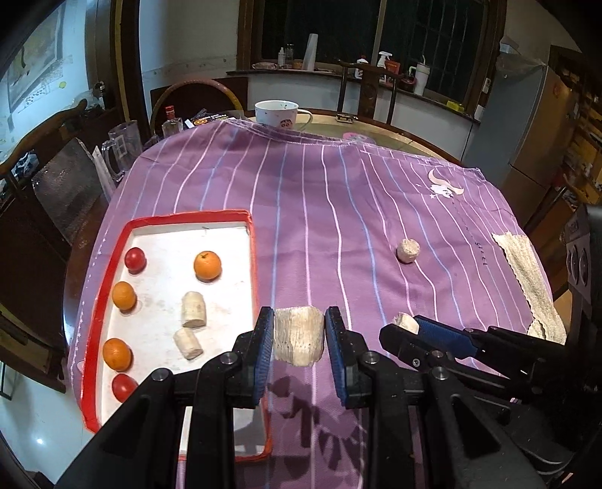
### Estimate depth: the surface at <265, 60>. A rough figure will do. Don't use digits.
One hundred eighteen centimetres

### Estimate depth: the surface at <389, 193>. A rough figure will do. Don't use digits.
Forty-two centimetres

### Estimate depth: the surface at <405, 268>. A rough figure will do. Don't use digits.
Thirty-one centimetres

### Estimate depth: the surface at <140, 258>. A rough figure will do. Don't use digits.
Twenty-five centimetres

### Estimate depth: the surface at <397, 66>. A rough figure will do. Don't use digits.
One hundred ten centimetres

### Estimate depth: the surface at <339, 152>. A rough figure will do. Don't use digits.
Forty-nine centimetres

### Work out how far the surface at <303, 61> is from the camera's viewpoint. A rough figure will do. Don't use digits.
One hundred sixteen centimetres

